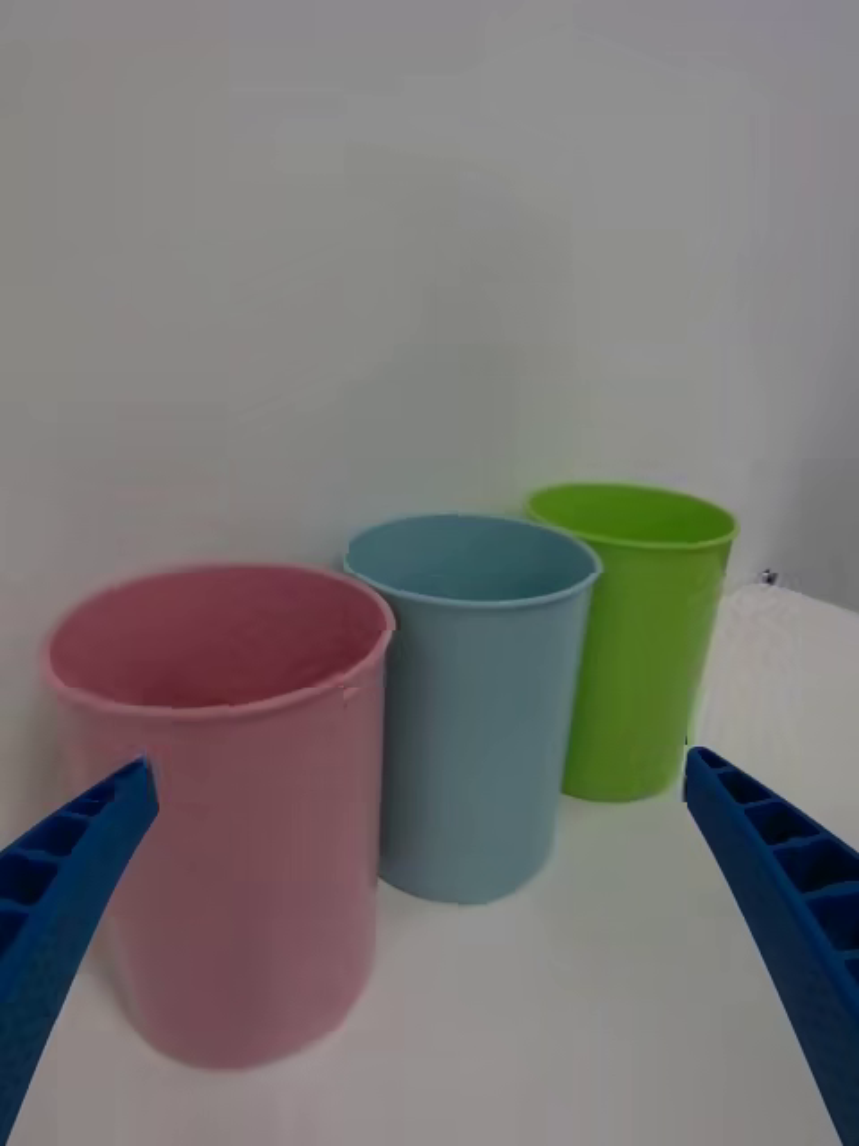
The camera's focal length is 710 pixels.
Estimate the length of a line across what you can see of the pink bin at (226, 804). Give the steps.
True size: about 27.0 cm
Opposite edges: (194, 1067), (224, 566)
Size in the image = sqrt((224 - 194)^2 + (1067 - 566)^2) = 502 px
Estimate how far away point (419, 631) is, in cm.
39.4
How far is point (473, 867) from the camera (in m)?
0.460
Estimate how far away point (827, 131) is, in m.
0.741
